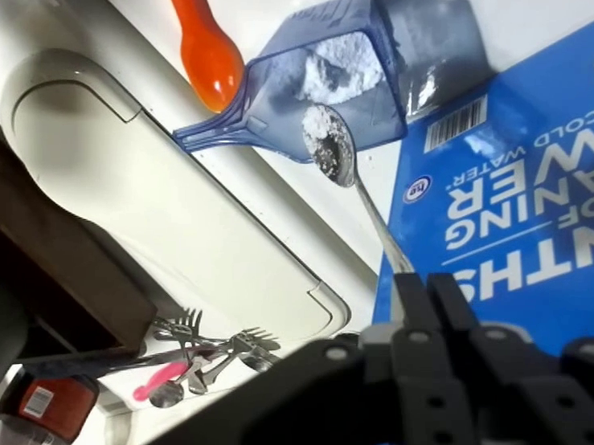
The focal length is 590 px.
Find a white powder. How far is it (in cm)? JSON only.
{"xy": [344, 72], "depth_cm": 28.5}
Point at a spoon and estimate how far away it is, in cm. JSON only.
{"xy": [326, 131], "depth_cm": 26.5}
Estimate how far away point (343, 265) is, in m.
0.489
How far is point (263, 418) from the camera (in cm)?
10.0
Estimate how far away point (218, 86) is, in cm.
36.8
